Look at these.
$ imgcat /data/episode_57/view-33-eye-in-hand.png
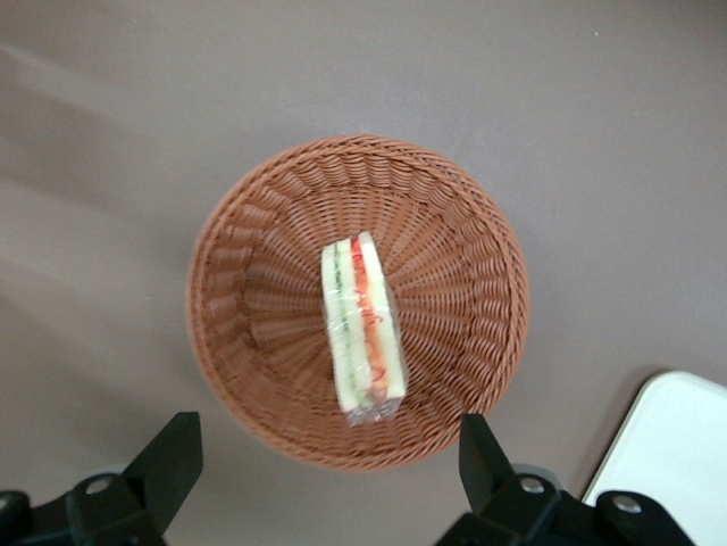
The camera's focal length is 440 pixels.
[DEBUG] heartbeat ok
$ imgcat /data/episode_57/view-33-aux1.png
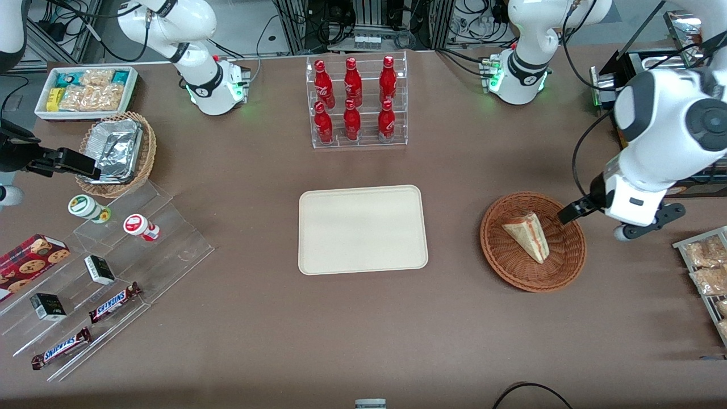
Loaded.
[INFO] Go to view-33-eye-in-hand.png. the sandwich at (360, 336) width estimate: 53 mm
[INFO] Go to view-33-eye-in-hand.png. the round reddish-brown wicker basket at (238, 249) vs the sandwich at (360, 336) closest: The sandwich
